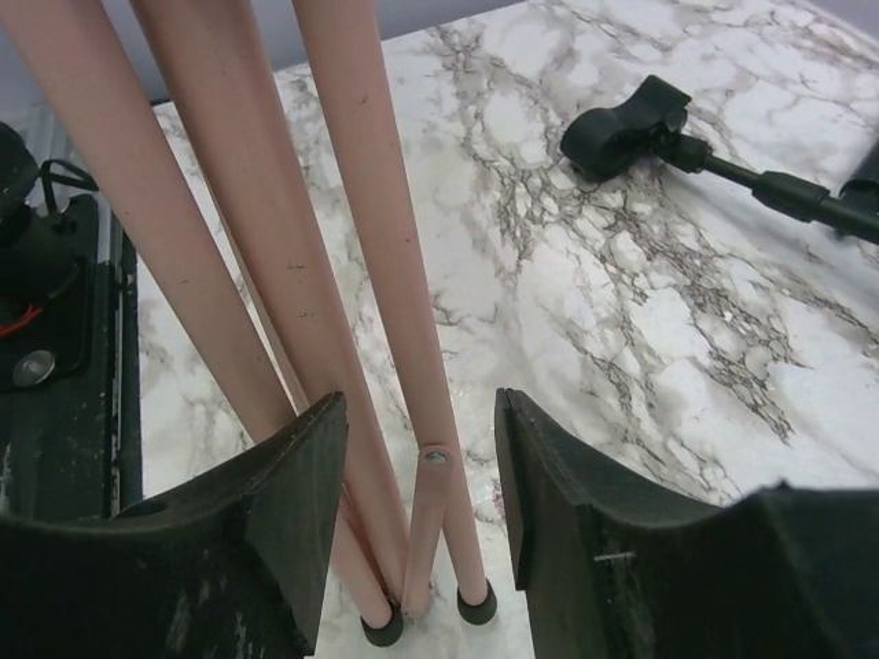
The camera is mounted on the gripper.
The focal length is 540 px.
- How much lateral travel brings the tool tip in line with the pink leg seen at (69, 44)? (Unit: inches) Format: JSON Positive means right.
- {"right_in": -2}
